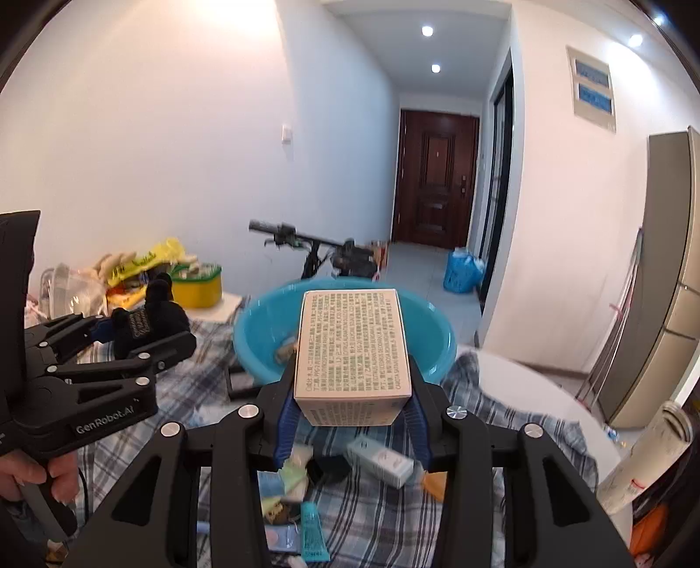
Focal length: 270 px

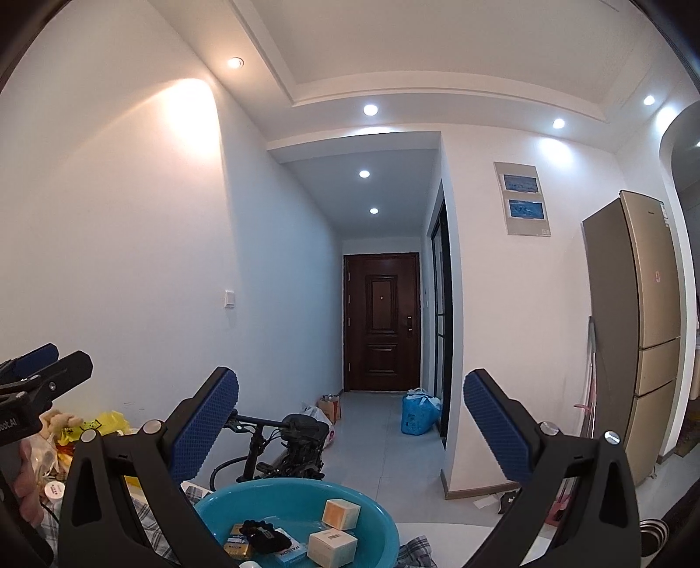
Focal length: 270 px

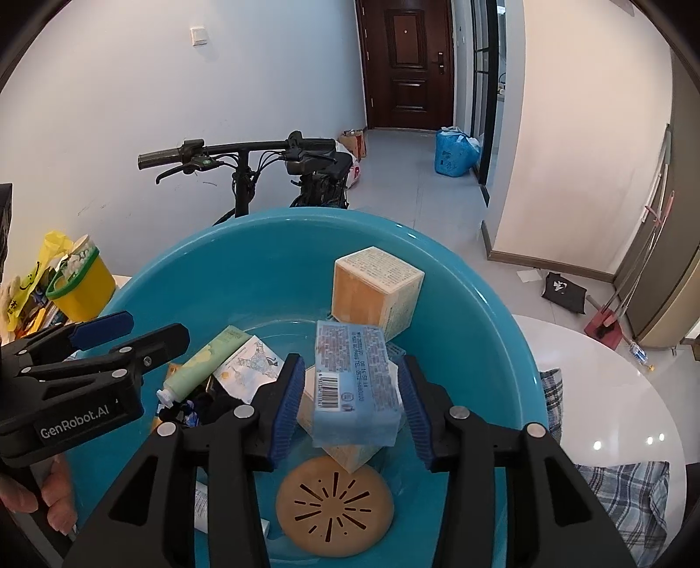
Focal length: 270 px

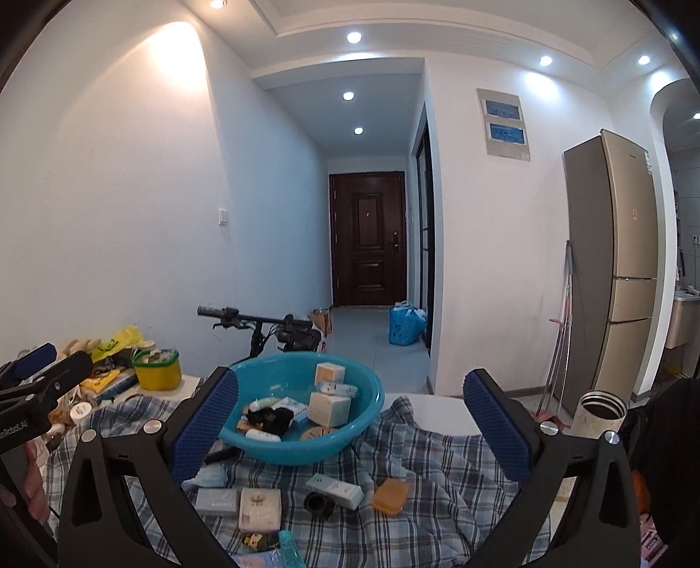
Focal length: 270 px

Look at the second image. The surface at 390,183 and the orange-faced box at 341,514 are 2555 millimetres apart.
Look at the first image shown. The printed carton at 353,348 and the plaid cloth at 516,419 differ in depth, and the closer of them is the printed carton.
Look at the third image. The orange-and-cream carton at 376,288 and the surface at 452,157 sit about 2287 millimetres from each other.
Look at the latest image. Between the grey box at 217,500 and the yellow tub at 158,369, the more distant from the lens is the yellow tub.
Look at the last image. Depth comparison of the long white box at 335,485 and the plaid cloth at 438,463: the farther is the plaid cloth.
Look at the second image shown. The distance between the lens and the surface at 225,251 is 1330 millimetres.
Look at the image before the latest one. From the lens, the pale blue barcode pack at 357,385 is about 123 millimetres away.
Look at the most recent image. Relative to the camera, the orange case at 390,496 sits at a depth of 275 millimetres.
